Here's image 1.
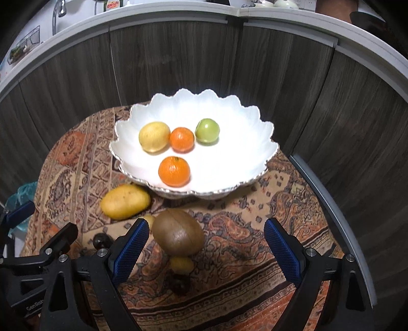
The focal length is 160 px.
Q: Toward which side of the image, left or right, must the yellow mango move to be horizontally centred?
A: Right.
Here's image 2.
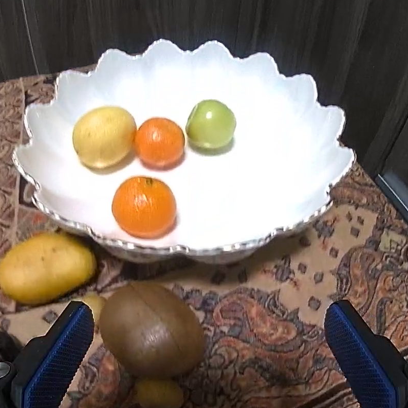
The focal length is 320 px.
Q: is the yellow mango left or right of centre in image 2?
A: Left.
